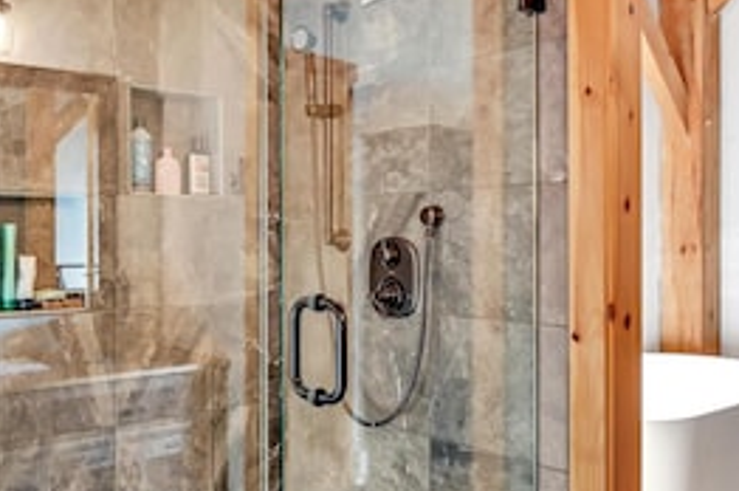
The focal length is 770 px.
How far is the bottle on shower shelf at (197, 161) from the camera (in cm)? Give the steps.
Edge pixels: (198, 136), (200, 194)
Real span ≈ 17.9 cm
Apparent span = √((200 − 198)² + (194 − 136)²) = 58 px
Depth = focal length × real span ÷ apparent span = 770 × 17.9 ÷ 58 = 237.6 cm
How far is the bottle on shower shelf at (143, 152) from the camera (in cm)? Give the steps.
Edge pixels: (142, 124), (142, 191)
Real span ≈ 19.5 cm
Apparent span = 191 − 124 = 67 px
Depth = focal length × real span ÷ apparent span = 770 × 19.5 ÷ 67 = 224.1 cm
